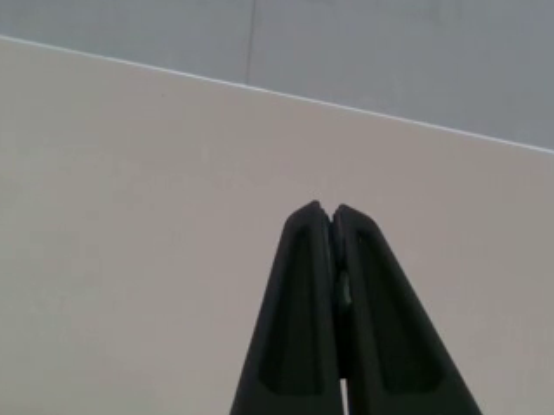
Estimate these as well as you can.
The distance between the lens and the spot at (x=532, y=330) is 14.3 inches.
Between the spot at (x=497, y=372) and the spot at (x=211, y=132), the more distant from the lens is the spot at (x=211, y=132).
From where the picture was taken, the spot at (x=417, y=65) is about 26.9 inches away.
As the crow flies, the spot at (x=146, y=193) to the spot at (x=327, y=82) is 13.8 inches.
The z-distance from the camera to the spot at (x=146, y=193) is 17.8 inches.
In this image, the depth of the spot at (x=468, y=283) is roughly 15.5 inches.
